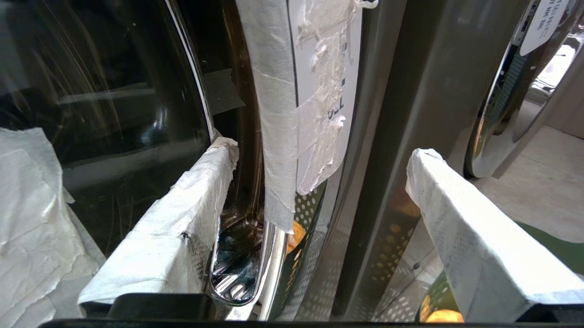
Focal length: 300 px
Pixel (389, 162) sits 25.9 centimeters from the camera.
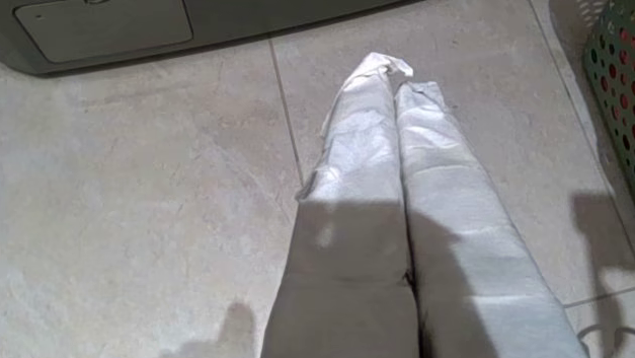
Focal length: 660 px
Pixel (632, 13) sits 62.5 centimeters from the camera.
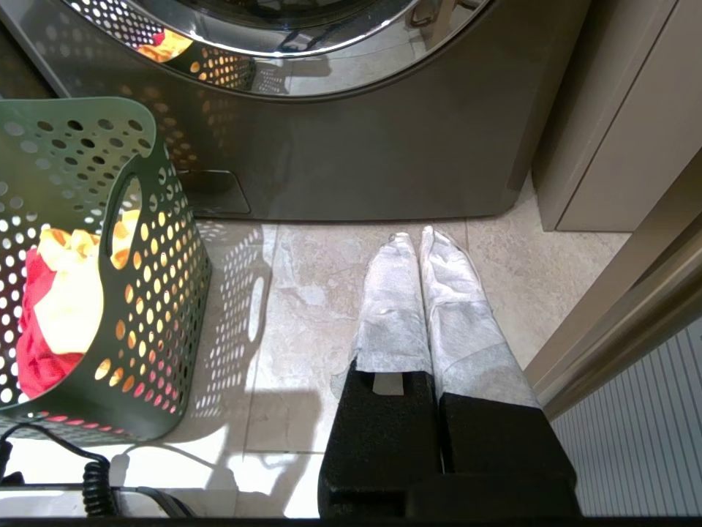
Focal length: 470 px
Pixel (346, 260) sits 80.8 centimeters from the camera.
